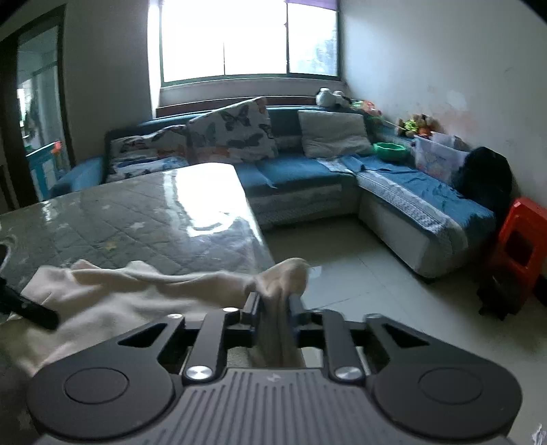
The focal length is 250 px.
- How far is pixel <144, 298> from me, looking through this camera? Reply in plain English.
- 0.6 ft.
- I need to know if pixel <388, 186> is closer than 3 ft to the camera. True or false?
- false
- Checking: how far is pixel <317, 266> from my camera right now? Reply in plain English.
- 4.6 ft, roughly.
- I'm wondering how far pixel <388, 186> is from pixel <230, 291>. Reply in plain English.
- Just about 4.8 ft.
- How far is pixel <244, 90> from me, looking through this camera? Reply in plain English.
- About 8.0 ft.
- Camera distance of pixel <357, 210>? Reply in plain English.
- Depth: 5.7 ft.
